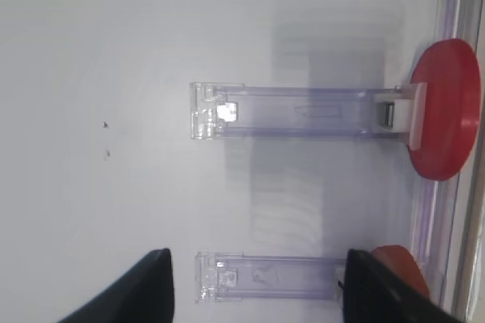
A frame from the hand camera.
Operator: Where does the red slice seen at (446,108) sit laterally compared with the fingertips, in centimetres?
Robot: right: 9.9
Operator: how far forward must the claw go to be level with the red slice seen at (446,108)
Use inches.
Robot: 4.0
